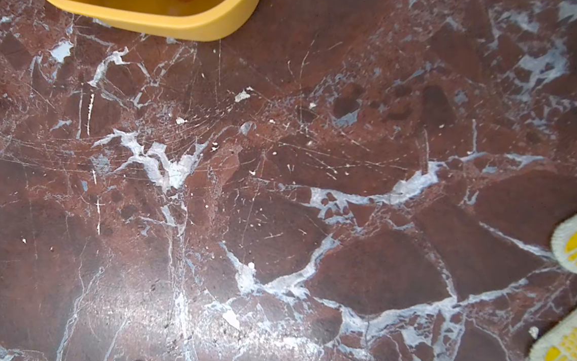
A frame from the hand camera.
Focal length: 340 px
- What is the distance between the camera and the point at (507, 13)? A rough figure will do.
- roughly 0.26 m
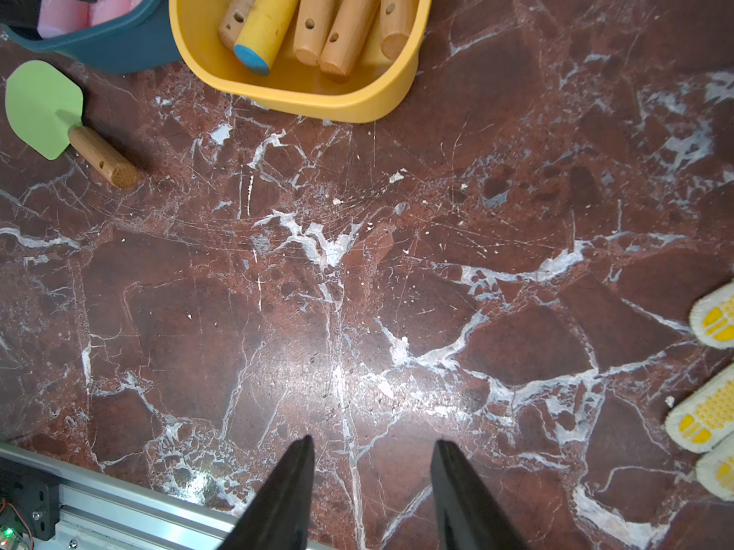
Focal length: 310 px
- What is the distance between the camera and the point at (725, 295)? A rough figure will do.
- roughly 0.19 m
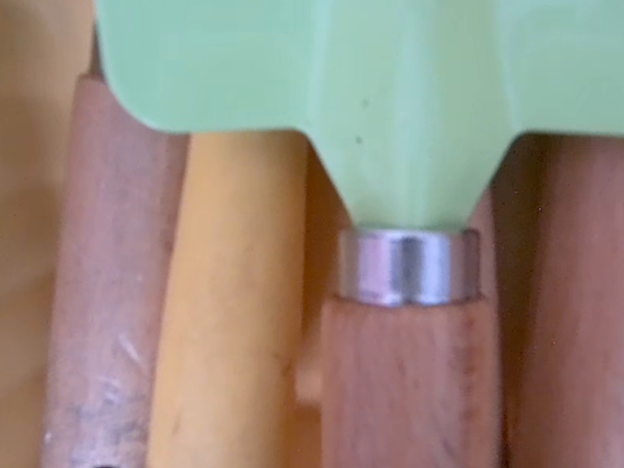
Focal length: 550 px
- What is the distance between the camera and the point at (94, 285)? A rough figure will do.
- roughly 0.10 m
